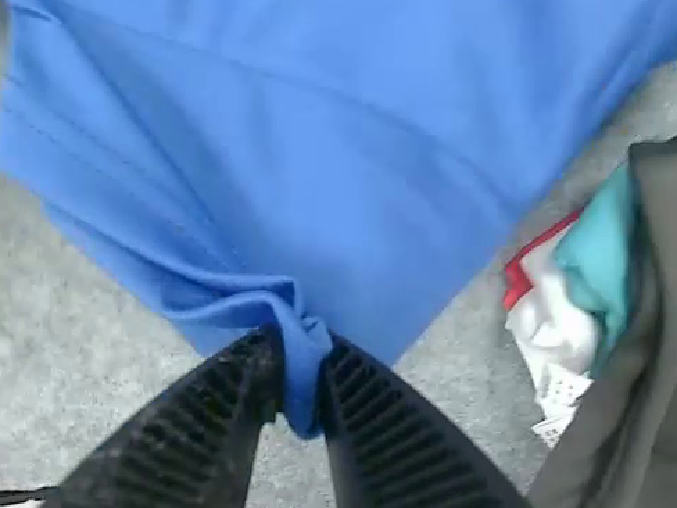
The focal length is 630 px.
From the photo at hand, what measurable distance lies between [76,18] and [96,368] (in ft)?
0.426

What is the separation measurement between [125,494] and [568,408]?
145mm

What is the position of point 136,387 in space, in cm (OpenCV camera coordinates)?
(-8.1, 5.3, 25.1)

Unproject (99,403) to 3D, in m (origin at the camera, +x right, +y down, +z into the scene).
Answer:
(-0.096, 0.060, 0.253)

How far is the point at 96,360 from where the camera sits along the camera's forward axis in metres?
0.245

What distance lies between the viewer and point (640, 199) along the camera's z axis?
16.8 centimetres

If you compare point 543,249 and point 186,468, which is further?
point 543,249

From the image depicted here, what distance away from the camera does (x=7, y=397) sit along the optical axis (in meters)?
0.250

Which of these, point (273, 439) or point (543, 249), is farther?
point (273, 439)

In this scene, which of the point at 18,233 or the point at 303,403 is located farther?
the point at 18,233

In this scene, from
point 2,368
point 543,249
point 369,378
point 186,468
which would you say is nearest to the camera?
point 186,468

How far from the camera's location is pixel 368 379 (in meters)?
0.119

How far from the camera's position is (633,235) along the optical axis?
0.587 feet

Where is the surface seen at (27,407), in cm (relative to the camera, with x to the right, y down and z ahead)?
(-12.5, 6.1, 25.2)

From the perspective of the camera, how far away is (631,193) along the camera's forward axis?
0.182 metres

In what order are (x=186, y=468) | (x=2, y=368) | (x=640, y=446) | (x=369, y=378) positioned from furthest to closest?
(x=2, y=368), (x=640, y=446), (x=369, y=378), (x=186, y=468)

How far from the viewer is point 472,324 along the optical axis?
24.4 cm

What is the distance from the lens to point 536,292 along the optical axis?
20.6cm

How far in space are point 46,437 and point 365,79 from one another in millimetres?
192

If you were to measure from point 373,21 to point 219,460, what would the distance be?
14.3 cm

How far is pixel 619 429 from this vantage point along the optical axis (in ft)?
0.594

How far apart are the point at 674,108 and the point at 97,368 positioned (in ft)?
0.758

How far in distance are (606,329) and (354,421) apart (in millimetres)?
110
